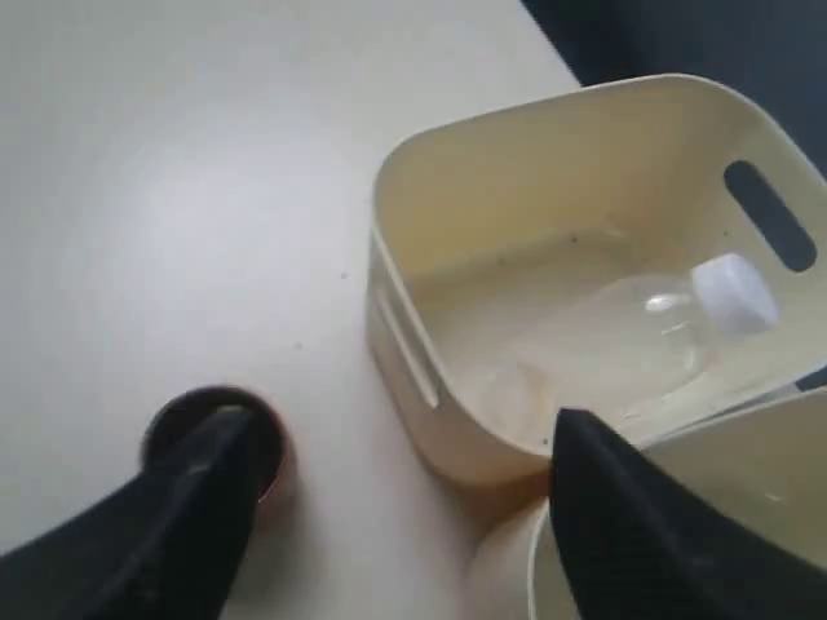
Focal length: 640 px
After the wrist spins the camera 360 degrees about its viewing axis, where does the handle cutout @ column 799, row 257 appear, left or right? Right.
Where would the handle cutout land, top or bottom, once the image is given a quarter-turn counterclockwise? Top.
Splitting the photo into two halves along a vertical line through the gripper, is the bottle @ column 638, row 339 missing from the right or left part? Left.
